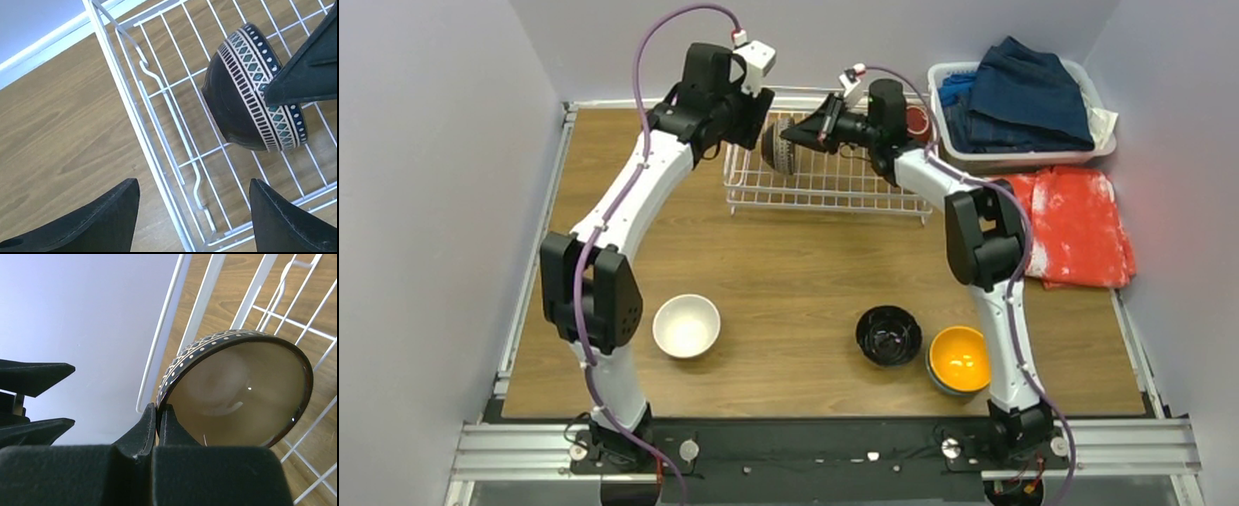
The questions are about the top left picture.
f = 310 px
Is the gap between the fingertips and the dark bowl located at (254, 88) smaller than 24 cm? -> Yes
